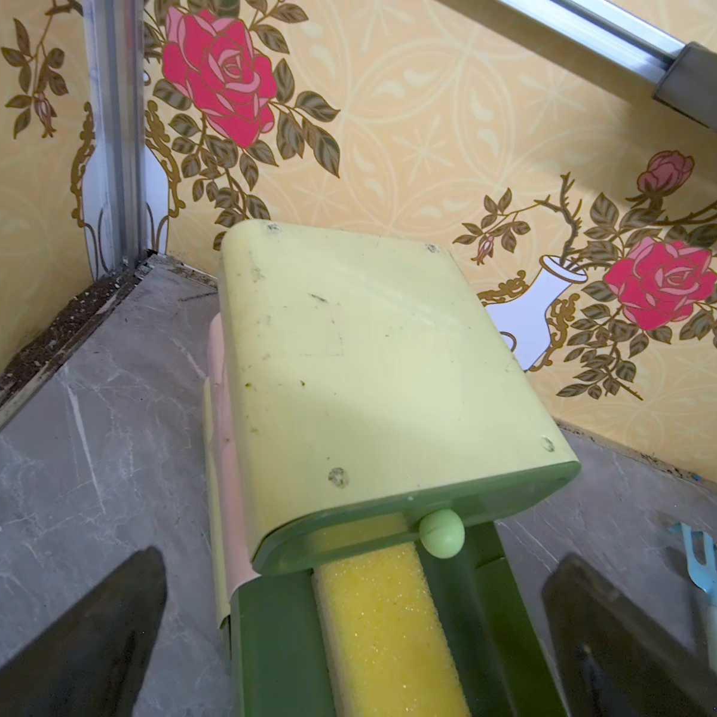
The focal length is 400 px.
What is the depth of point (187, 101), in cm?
44.6
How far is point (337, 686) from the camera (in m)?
0.239
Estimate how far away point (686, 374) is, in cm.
55.7
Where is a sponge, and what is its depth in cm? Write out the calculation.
Location: (386, 634)
Edges: (329, 658), (443, 628)
Span in pixels = sqrt((443 - 329)**2 + (658 - 628)**2) = 118 px
Physical span ~ 7.3 cm
Distance = focal length * physical span / span in pixels = 400 * 7.3 / 118 = 24.7 cm
